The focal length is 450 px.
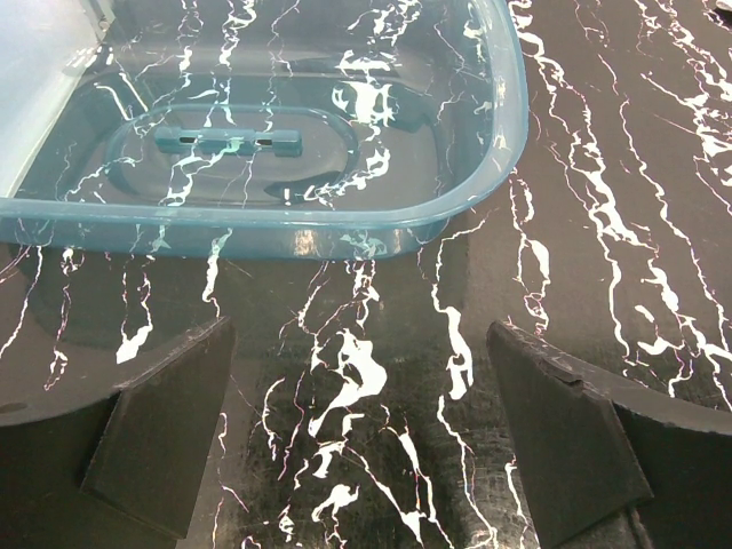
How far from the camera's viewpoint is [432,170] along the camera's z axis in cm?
30.7

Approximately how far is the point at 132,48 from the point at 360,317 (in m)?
0.323

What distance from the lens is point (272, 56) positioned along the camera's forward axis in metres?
0.374

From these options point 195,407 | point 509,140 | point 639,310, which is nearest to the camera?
point 195,407

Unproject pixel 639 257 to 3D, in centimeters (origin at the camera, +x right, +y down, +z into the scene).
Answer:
(16.6, -1.3, 26.9)

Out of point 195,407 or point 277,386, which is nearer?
point 195,407

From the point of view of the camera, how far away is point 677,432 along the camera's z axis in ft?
0.207

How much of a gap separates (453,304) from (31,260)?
25.8cm

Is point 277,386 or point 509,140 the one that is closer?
point 509,140

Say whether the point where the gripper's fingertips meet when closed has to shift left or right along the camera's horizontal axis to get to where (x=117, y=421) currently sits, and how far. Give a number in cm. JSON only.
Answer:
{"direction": "left", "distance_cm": 4.4}

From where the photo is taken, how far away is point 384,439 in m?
0.216

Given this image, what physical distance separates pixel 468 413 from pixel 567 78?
292 millimetres

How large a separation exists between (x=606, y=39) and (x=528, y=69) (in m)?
0.088

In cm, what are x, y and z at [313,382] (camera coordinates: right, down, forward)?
(-2.8, 5.4, 23.1)

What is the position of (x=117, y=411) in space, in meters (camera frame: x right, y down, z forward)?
(-0.046, 0.024, 0.081)

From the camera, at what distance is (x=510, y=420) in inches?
5.20

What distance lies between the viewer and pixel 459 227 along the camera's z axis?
0.282 m

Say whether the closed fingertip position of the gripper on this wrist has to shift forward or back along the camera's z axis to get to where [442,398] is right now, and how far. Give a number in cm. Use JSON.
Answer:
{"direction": "forward", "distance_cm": 7.7}

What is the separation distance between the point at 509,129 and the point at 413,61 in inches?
7.82

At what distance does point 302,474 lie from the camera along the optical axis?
0.208 metres

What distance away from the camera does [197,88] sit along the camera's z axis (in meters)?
0.353

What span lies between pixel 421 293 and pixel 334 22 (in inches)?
11.22

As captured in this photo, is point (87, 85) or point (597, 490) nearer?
point (597, 490)

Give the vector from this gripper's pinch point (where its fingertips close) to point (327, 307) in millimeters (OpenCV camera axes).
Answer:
(-21, -3, 104)

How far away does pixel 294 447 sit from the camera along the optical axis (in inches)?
8.44

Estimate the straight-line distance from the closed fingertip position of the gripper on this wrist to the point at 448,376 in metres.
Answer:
0.099

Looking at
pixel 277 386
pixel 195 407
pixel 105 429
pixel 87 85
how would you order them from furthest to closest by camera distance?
pixel 87 85 > pixel 277 386 > pixel 195 407 > pixel 105 429
